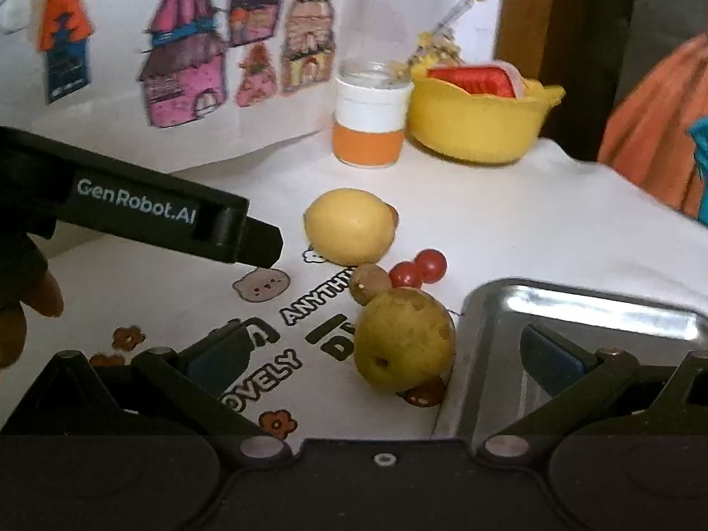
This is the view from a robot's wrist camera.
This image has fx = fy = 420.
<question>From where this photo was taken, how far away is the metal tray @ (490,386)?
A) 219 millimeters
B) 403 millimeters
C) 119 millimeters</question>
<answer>A</answer>
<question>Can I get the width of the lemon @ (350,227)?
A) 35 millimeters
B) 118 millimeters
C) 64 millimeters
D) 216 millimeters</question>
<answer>C</answer>
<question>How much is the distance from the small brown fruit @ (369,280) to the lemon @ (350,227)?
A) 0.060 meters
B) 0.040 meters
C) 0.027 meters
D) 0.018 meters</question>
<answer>B</answer>
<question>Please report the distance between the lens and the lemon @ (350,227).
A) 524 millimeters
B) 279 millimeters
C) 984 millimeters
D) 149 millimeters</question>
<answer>B</answer>
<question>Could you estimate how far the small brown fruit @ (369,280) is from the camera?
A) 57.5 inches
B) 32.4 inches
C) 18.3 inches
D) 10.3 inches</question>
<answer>D</answer>
